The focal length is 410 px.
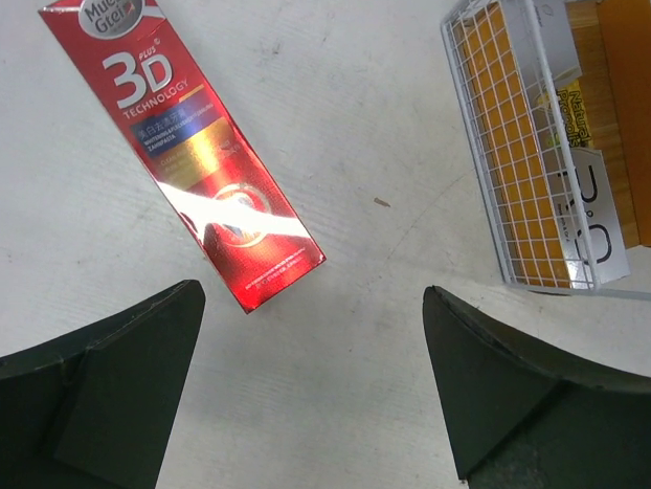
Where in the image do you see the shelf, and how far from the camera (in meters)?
(484, 149), 0.288 meters

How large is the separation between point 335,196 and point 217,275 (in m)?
0.094

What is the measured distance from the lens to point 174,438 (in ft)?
0.838

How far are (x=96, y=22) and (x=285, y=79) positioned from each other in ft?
0.364

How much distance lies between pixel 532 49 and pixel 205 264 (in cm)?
23.3

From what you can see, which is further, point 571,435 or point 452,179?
point 452,179

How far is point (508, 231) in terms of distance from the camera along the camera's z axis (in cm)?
28.6

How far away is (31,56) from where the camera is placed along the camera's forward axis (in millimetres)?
246

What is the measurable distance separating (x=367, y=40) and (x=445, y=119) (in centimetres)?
7.8

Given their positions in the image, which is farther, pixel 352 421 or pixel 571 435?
pixel 352 421

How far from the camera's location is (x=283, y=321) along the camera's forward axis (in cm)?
27.0

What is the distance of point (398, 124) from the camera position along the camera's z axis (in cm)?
28.8

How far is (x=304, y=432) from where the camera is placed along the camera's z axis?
10.65 inches

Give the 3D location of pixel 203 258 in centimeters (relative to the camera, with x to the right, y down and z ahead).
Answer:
(-7.7, 0.9, 26.1)

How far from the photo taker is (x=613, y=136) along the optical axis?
0.304 m

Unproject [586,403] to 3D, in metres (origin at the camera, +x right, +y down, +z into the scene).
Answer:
(0.038, 0.023, 0.059)

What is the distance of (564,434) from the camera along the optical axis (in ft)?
0.210
